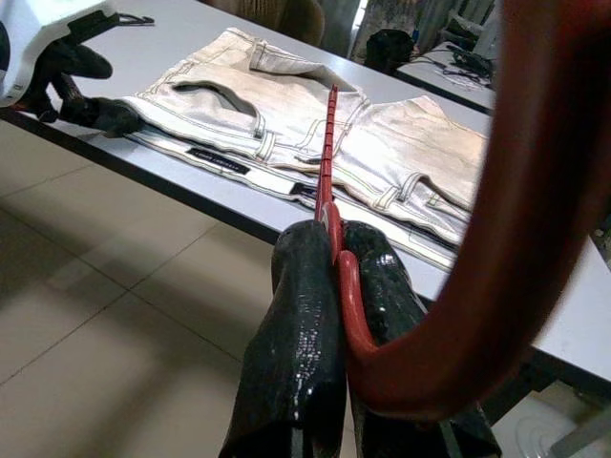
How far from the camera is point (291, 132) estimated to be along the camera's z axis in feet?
1.401

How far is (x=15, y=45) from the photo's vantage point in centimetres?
24.0

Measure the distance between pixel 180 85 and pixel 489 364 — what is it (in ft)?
1.512

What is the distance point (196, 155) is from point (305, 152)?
110 millimetres

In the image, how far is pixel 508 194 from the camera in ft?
0.126

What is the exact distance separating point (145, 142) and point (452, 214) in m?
0.299

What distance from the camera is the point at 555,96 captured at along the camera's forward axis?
3.5 cm

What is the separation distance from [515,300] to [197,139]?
0.354 meters

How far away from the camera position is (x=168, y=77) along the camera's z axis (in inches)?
17.83

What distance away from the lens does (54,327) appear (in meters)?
0.890

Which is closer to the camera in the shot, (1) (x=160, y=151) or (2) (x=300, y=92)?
(1) (x=160, y=151)

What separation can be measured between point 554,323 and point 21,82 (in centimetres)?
42.7

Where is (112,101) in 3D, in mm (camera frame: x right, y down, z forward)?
(-166, -107, 333)

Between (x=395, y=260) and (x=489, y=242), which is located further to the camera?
(x=395, y=260)

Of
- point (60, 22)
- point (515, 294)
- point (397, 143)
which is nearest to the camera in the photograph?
point (515, 294)

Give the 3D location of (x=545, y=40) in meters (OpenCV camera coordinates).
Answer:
(0.022, -0.017, 0.036)

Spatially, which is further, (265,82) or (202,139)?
(265,82)

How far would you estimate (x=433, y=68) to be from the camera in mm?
1126

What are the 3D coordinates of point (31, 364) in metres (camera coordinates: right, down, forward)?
(-0.578, 0.293, 0.818)

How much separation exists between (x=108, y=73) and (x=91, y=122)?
0.043 m

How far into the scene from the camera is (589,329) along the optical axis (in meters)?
0.326

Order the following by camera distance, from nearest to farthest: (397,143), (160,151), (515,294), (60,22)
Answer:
1. (515,294)
2. (60,22)
3. (160,151)
4. (397,143)

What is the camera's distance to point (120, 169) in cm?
32.2
